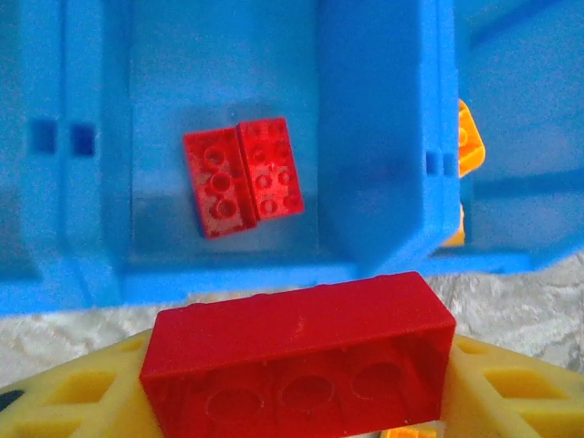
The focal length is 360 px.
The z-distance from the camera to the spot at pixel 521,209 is 277mm.
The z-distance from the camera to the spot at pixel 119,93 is 163mm.
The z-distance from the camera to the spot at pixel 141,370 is 69mm.
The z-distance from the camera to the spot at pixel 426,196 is 164mm.
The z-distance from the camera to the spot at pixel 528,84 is 272mm.
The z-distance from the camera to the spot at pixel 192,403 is 70mm.
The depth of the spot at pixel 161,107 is 225mm.
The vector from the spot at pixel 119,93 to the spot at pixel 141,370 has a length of 138mm.
